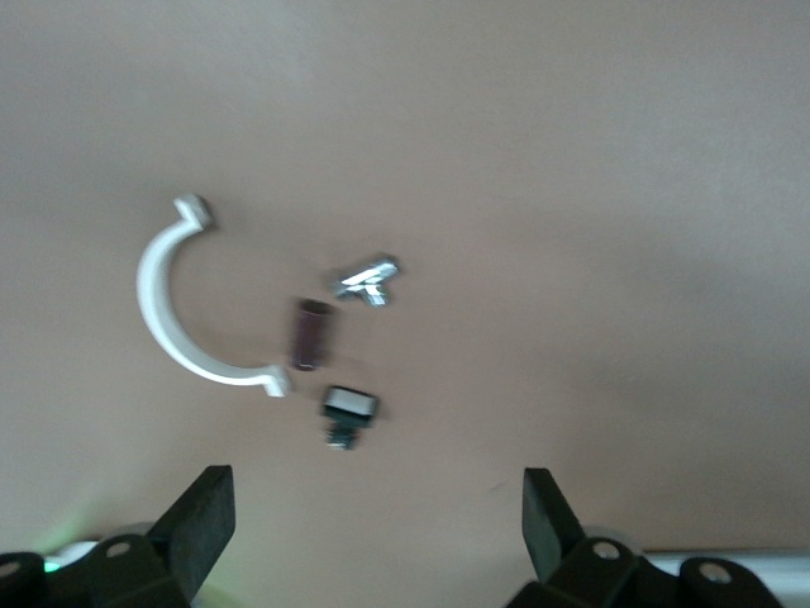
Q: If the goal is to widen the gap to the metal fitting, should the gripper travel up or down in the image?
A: down
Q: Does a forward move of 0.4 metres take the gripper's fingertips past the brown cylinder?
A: yes
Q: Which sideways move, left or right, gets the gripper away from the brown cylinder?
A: right
